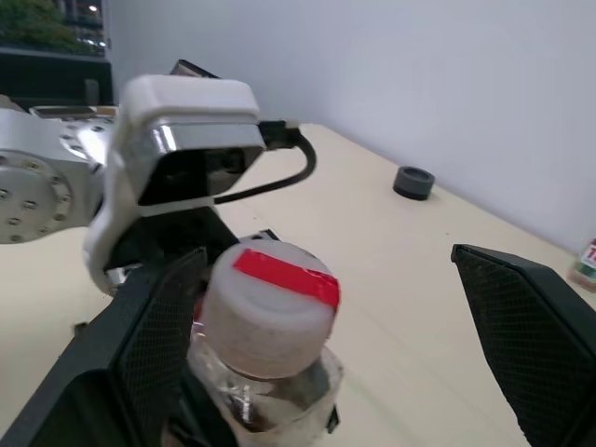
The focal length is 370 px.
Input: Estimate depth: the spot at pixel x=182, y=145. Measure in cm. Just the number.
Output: 11.3
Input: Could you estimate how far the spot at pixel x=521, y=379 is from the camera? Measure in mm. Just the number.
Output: 73
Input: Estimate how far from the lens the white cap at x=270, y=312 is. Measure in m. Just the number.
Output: 0.105
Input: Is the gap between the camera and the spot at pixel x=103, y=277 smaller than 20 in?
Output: Yes
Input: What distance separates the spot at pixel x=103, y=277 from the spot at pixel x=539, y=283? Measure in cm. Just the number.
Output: 18.4
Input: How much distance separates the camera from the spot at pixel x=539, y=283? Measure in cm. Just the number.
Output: 7.2
